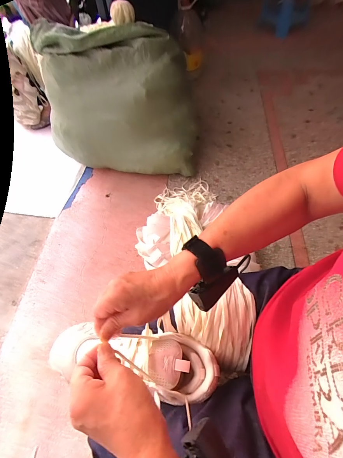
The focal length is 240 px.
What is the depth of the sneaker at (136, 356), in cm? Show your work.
Edges: (52, 343), (218, 381)
Physical span across the line of sight ≈ 29.2 cm
Apparent span = √((218 - 52)² + (381 - 343)²) = 170 px
Depth = focal length × physical span / apparent span = 240 × 29.2 / 170 = 41.2 cm
